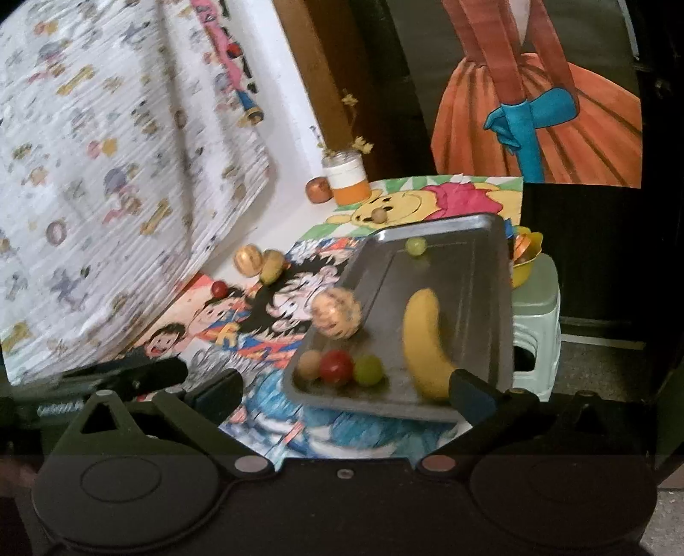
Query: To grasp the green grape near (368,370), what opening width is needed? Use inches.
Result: It measures about 1.0 inches.
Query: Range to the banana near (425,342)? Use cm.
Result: About 24.2 centimetres from the camera.
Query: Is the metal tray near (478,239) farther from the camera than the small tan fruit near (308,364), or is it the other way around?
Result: The metal tray is more distant.
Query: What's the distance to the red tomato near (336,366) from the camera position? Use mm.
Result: Estimated at 271 millimetres.
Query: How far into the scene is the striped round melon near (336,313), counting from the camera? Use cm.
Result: 30.5 centimetres from the camera.
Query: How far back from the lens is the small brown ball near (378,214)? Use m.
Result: Roughly 0.534 metres.
